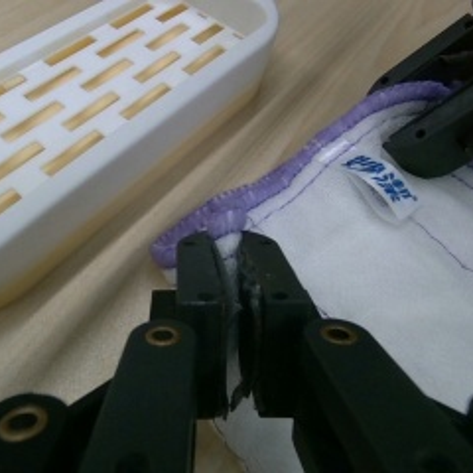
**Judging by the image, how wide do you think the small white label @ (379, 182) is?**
0.4 inches

